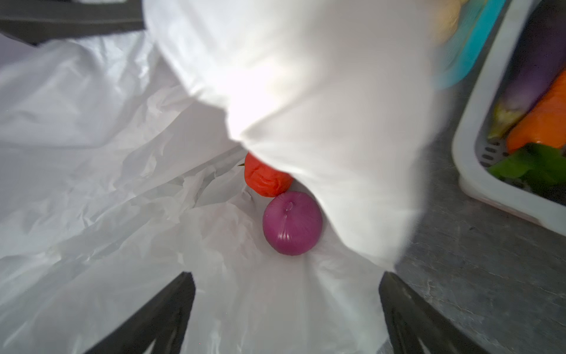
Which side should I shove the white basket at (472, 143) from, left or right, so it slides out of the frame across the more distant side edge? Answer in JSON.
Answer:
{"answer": "right"}
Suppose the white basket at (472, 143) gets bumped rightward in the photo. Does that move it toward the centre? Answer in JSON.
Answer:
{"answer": "no"}
